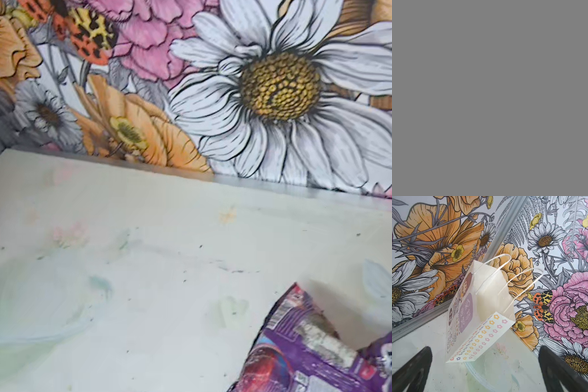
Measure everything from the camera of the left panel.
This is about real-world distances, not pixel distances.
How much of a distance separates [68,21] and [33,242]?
0.946 ft

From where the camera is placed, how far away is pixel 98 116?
0.67 meters

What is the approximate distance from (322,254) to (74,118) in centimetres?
47.7

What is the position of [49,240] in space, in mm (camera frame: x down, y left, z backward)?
(68, 210, -611)

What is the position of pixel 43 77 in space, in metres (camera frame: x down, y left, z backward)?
(-0.161, 0.224, -0.672)

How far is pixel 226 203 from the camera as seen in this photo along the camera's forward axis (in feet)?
1.76

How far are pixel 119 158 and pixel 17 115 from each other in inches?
8.57

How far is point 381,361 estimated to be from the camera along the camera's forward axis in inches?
11.08

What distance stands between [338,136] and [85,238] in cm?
37.5

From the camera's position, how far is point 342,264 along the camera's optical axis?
1.339 feet

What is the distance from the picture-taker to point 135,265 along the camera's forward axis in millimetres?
517

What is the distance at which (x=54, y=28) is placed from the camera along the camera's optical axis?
0.58 m

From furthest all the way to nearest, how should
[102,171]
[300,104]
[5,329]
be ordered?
1. [102,171]
2. [5,329]
3. [300,104]

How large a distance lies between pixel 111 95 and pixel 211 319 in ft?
1.15

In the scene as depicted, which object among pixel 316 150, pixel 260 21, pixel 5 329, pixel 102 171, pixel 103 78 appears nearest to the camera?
pixel 260 21

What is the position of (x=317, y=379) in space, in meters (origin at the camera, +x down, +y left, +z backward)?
(0.145, -0.102, -0.294)

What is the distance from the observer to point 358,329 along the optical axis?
13.87 inches

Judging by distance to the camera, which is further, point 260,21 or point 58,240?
point 58,240

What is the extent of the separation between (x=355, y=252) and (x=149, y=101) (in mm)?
345

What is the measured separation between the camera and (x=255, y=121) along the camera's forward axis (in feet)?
1.64

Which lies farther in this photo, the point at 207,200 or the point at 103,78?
the point at 103,78

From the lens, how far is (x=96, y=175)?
0.68 m

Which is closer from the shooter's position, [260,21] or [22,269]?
[260,21]
